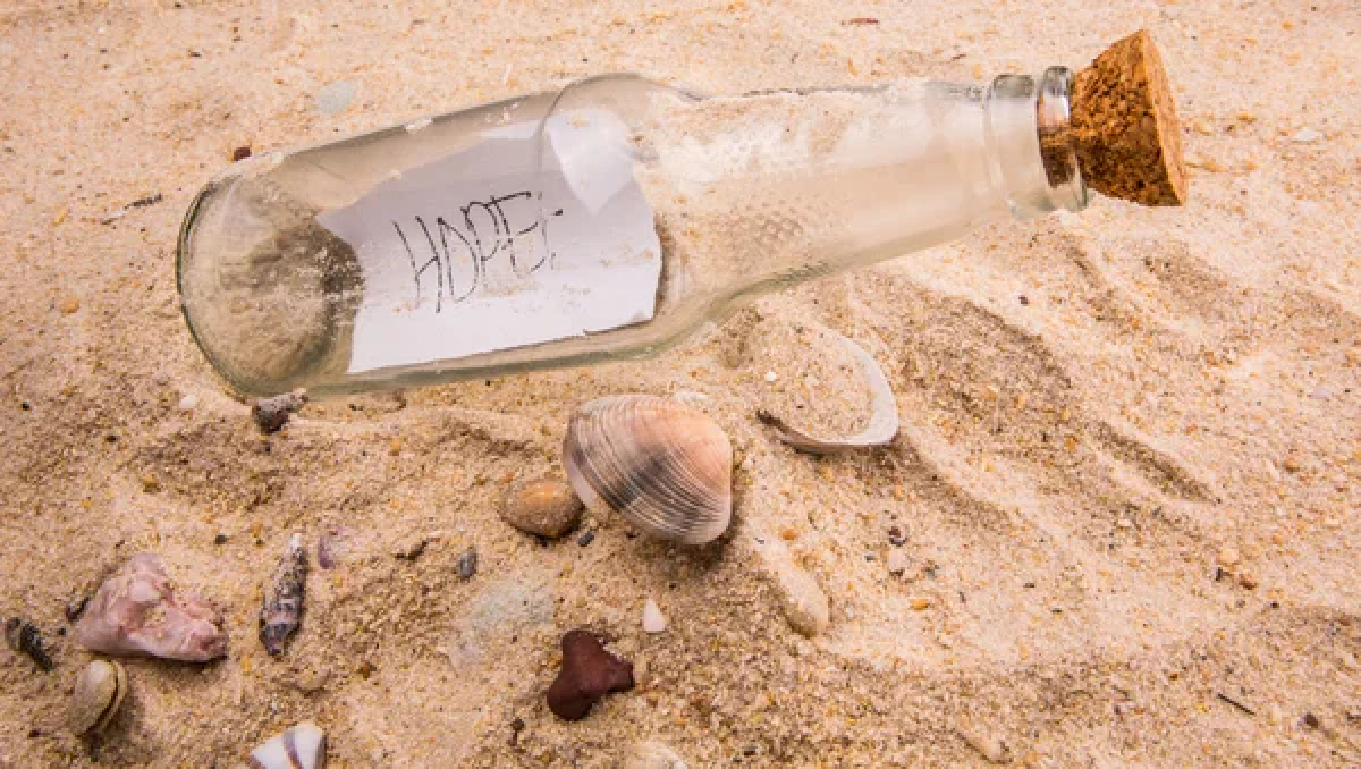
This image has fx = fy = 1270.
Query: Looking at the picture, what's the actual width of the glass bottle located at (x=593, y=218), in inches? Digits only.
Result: 2.5
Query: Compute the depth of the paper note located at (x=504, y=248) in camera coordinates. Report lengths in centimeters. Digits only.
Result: 29.6
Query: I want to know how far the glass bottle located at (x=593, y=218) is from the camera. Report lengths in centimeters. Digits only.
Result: 29.3
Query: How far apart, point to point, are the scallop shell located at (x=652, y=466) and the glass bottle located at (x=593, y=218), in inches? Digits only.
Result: 2.6
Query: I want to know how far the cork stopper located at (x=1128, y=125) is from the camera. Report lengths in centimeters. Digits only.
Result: 23.0
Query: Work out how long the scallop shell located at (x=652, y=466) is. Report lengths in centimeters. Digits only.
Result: 3.7
